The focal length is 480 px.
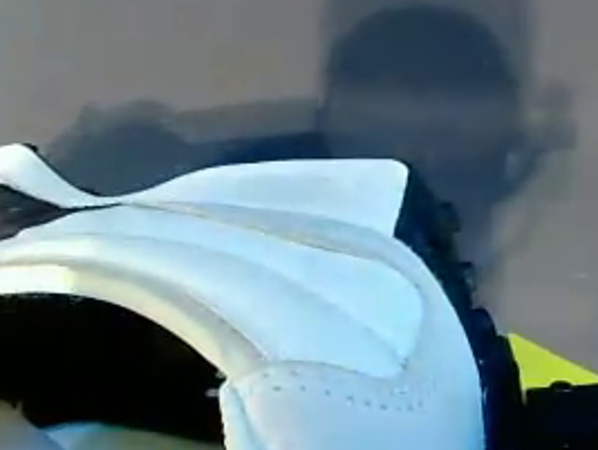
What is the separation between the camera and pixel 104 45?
0.871 feet

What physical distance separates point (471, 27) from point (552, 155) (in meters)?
0.08

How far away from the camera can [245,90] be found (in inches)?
9.77

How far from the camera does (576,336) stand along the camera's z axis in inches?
9.47

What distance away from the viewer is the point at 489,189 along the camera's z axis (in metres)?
0.23

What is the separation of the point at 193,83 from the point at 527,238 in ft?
0.66

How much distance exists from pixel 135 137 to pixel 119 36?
0.06 meters

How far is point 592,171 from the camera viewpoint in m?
0.21

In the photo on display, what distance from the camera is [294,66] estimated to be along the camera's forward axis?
237mm

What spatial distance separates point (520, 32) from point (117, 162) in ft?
0.81

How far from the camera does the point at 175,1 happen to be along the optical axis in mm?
245

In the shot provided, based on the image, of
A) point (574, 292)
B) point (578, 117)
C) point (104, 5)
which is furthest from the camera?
point (104, 5)

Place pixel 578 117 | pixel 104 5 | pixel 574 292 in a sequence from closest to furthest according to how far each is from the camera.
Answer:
pixel 578 117, pixel 574 292, pixel 104 5

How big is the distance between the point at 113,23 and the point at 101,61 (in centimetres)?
2.4

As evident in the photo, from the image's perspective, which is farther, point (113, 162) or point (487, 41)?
point (113, 162)

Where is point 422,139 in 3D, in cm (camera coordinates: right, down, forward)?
(6.2, -4.3, 23.1)

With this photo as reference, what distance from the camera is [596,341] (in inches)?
9.37

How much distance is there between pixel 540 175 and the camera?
220 millimetres

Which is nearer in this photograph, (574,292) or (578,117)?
(578,117)

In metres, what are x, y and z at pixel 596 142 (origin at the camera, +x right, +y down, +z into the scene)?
(0.152, -0.041, 0.206)

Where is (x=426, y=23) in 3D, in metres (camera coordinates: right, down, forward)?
(0.060, -0.100, 0.213)

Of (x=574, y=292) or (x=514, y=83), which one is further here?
(x=574, y=292)
